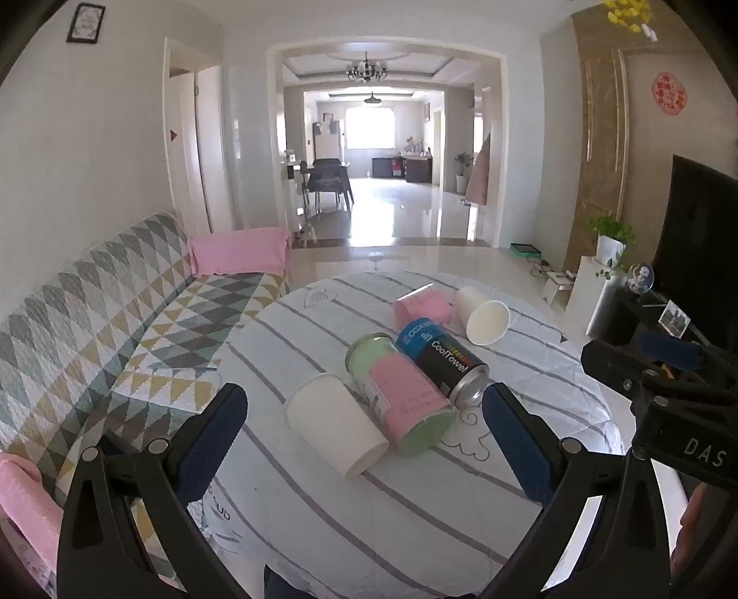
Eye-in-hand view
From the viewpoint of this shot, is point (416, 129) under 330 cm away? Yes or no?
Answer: no
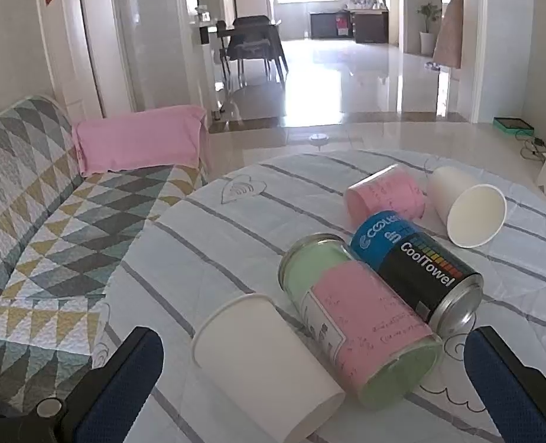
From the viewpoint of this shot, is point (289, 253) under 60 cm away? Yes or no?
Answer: yes
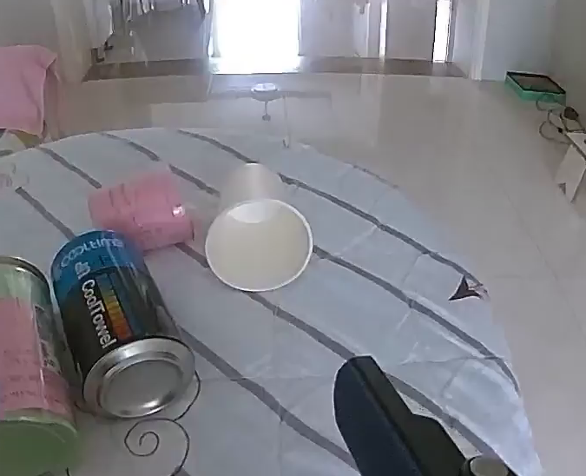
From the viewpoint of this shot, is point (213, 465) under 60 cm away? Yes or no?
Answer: yes
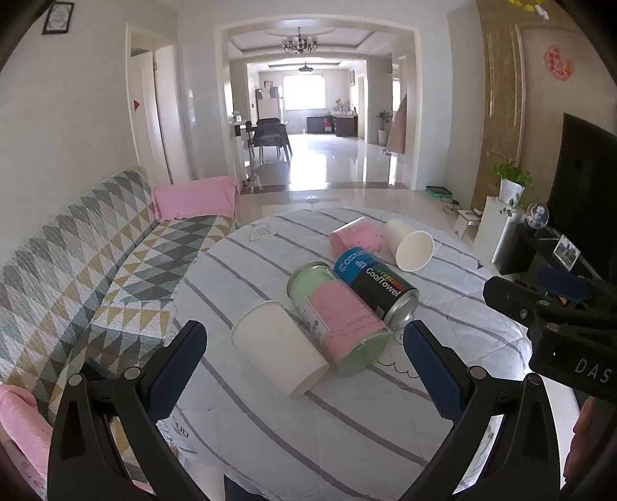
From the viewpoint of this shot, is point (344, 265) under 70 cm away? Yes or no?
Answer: yes
